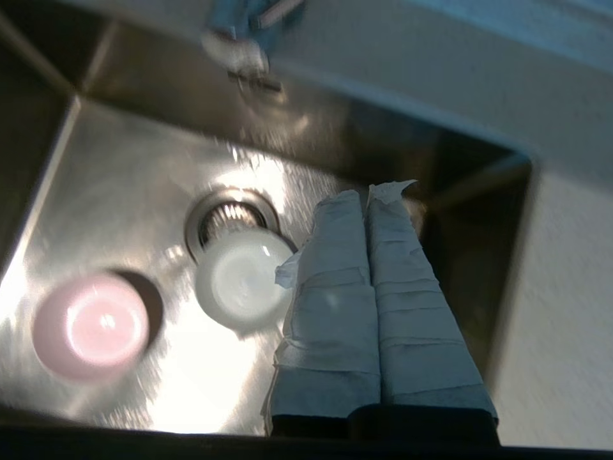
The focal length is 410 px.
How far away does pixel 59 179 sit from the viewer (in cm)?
51.6

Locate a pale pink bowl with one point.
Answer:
[91, 326]

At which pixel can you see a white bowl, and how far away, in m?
(240, 279), 0.515 m

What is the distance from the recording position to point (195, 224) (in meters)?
0.52

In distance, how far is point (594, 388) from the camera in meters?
0.32

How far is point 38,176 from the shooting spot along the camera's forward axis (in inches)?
20.08

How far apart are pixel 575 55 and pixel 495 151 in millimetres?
101

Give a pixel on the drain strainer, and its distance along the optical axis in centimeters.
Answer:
[230,216], 52.5 centimeters

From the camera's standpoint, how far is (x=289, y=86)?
1.143ft

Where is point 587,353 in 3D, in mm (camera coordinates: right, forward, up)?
(225, 320, -99)

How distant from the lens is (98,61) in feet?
1.28

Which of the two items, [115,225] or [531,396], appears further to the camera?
[115,225]

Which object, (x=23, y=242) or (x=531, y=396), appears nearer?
(x=531, y=396)

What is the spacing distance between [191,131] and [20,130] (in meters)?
0.18

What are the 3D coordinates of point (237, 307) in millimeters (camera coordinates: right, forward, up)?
(-85, 511, -96)

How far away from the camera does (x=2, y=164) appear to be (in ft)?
1.48

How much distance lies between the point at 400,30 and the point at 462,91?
71mm

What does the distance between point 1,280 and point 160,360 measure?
20.7cm

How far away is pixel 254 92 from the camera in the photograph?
1.226ft
